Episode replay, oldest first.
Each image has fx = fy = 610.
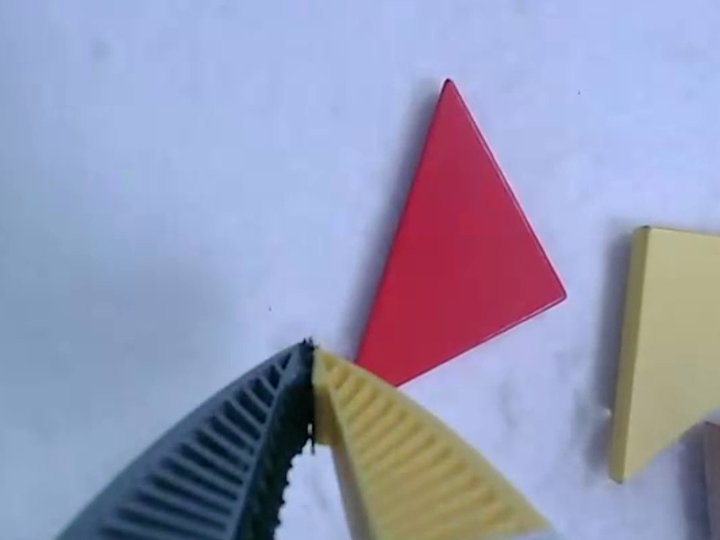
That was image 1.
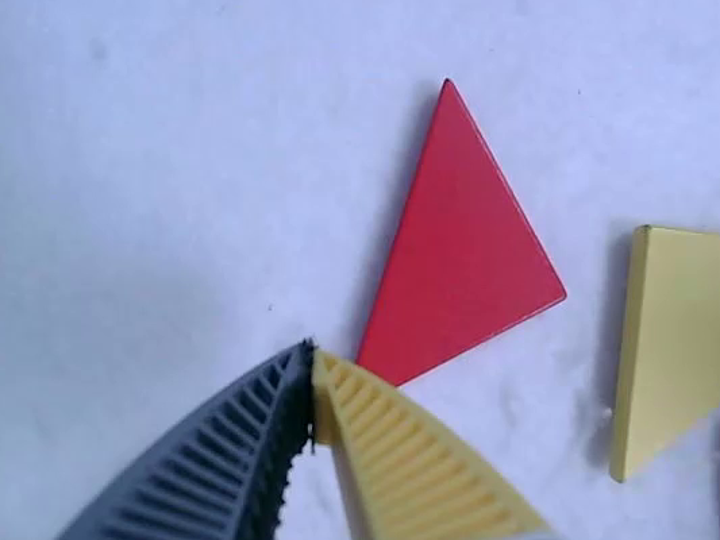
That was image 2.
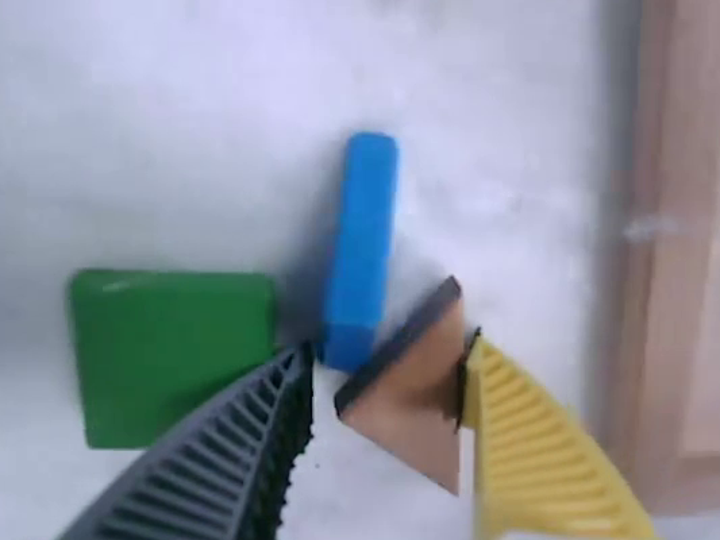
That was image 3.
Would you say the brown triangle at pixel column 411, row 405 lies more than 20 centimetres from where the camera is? Nope.
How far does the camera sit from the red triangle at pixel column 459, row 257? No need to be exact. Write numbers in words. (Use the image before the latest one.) Sixteen centimetres.
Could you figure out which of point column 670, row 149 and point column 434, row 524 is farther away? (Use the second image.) Point column 670, row 149.
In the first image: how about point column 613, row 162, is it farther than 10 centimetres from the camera Yep.
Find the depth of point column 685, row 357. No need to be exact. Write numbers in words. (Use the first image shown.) Sixteen centimetres.
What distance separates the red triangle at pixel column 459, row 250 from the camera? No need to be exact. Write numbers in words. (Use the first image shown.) Sixteen centimetres.
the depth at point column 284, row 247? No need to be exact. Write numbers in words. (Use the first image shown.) Sixteen centimetres.
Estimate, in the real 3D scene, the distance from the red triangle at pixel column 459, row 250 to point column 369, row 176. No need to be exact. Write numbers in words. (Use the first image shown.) Three centimetres.
